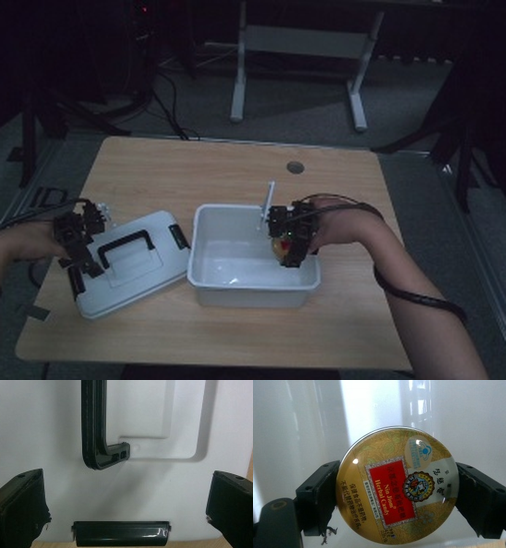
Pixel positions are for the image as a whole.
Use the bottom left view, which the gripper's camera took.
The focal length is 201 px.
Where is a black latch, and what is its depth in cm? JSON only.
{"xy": [121, 532], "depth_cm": 14.4}
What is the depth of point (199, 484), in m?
0.139
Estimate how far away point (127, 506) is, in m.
0.143
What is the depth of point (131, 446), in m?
0.133
